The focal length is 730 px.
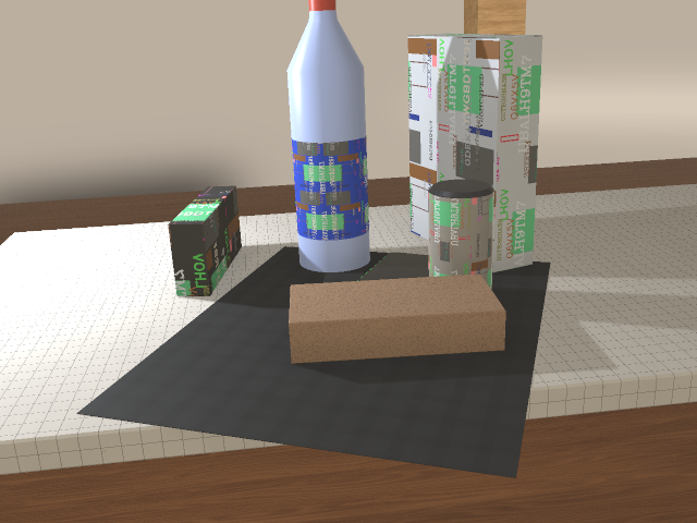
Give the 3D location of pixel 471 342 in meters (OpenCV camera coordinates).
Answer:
(0.109, 0.072, 0.651)

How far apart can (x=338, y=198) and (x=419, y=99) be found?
0.191m

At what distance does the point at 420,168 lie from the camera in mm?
958

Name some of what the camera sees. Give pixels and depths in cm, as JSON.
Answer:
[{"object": "bottle", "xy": [329, 145], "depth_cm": 82.0}, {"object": "can", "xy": [461, 228], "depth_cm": 72.0}, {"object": "box", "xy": [205, 241], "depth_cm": 79.5}]

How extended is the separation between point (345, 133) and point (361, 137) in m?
0.025

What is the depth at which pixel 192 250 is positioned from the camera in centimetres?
79.7

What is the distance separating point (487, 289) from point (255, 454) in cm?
154.2

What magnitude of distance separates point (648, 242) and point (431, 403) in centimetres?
49.7

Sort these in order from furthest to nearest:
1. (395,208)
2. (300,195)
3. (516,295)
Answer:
(395,208) > (300,195) > (516,295)

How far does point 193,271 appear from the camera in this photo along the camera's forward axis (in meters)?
0.805

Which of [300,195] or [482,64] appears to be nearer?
[482,64]

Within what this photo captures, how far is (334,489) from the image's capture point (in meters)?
1.919

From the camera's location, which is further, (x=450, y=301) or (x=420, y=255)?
(x=420, y=255)

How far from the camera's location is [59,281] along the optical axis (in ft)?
2.888

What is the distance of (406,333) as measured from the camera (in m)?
0.645

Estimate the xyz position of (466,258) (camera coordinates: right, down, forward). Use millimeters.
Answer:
(118, -3, 730)

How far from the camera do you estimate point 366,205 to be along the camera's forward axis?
873 mm

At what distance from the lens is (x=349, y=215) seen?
85.2 centimetres
